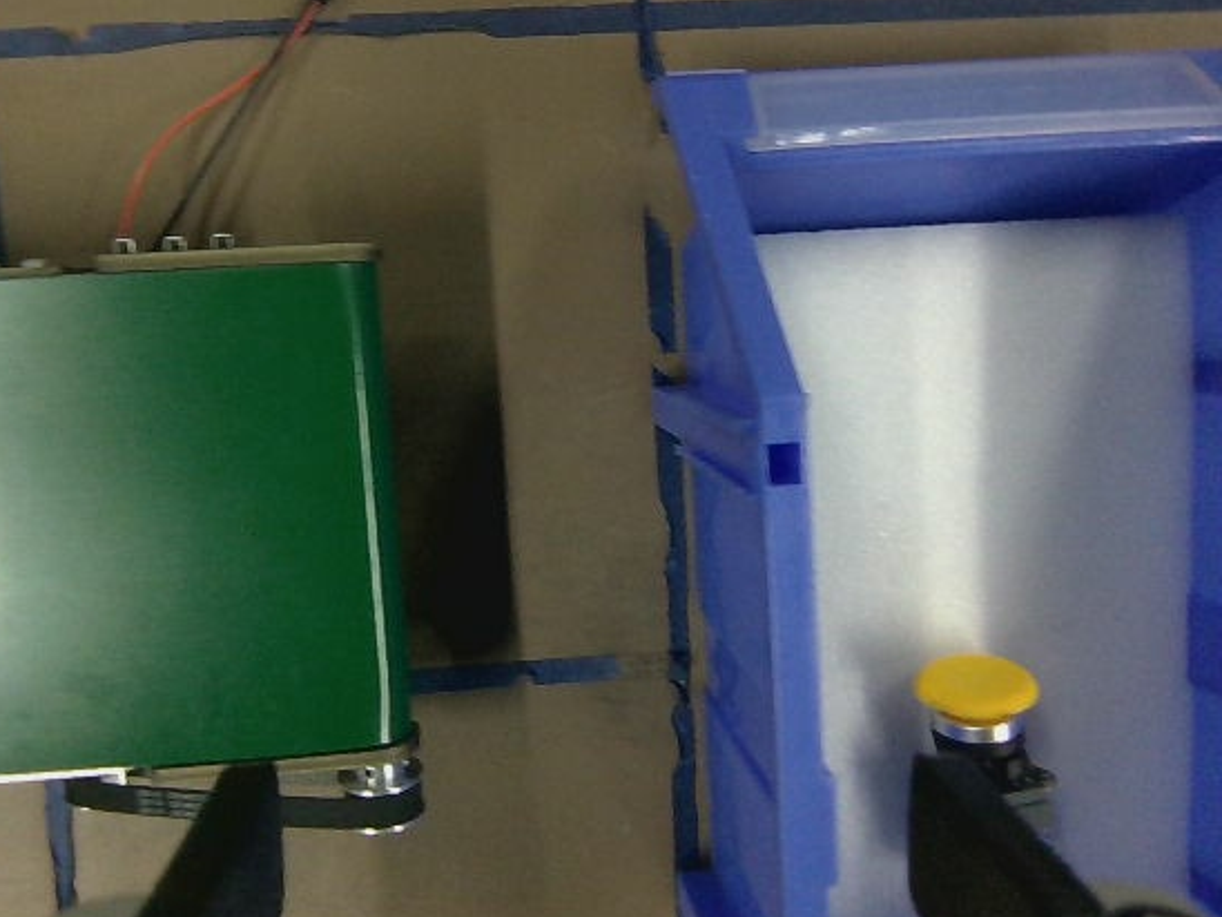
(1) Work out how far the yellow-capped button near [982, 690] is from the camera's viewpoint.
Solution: 35 cm.
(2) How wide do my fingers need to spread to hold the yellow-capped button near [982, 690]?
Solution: I'd put it at 4 cm.
